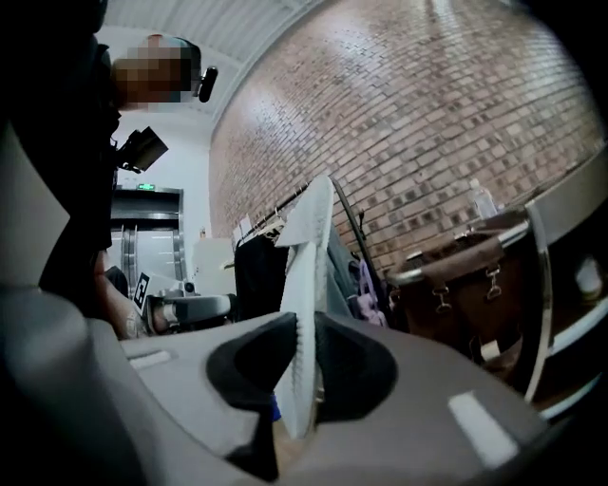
Prompt: How far into the scene is the sole at (309, 285), counting from the camera? (Unit: centimetres) Digits only.
Response: 11.1

Prompt: I'd like to know the distance between the sole at (309, 285) and the spot at (415, 187). (Unit: centimetres) Digits only.
Response: 72.8

Prompt: Range to the spot at (438, 259)? (Unit: centimetres) Digits only.
Response: 47.0

